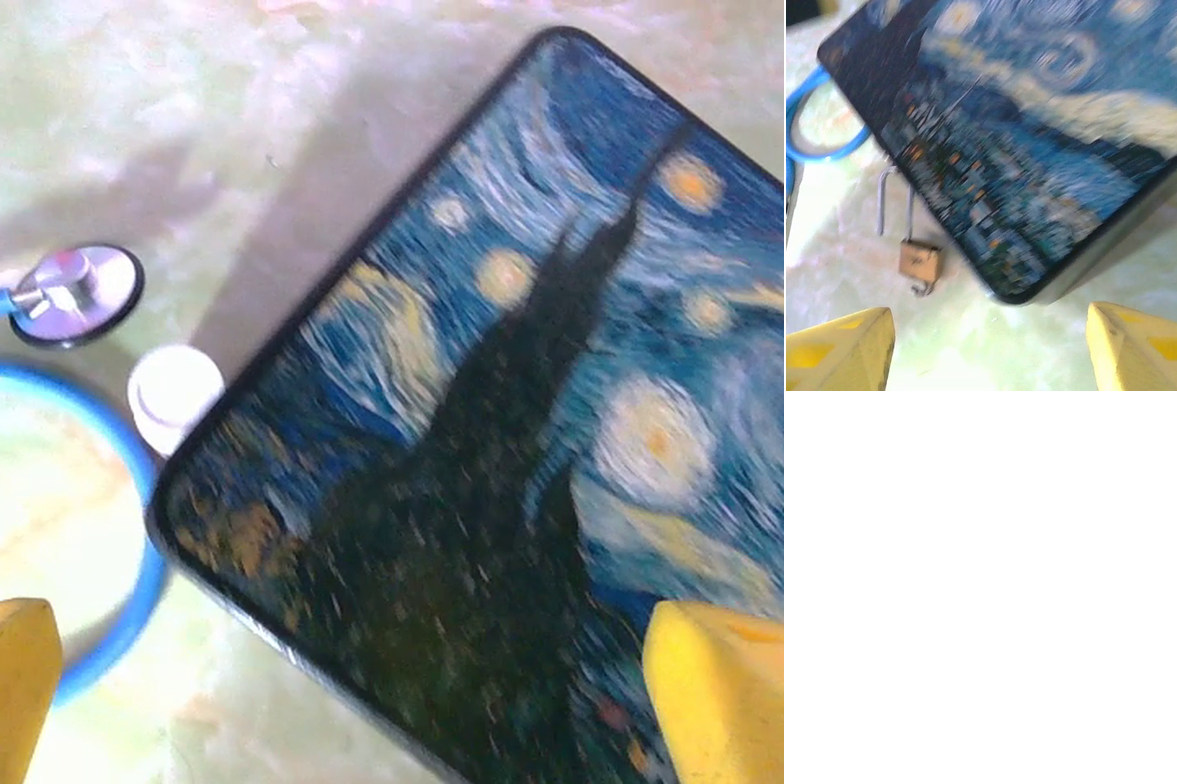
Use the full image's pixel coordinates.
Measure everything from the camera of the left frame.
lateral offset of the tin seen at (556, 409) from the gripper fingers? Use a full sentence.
The left-right offset of the tin seen at (556, 409) with respect to the end effector is 1.9 inches right.
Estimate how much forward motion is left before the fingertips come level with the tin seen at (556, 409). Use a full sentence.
Along where the gripper points, the separation between its tips and the tin seen at (556, 409) is 2.5 inches.
